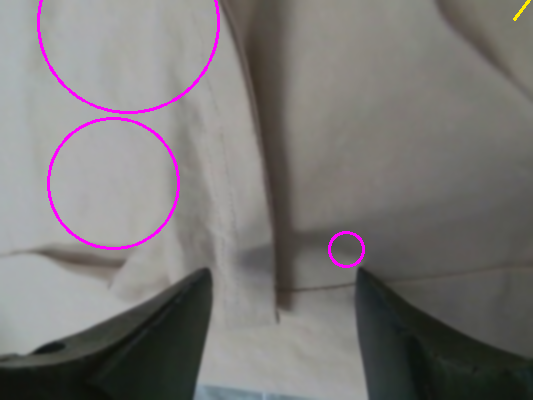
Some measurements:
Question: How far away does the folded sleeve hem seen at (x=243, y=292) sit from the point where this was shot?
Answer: approximately 6.9 in

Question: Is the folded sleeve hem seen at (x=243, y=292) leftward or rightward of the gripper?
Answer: left

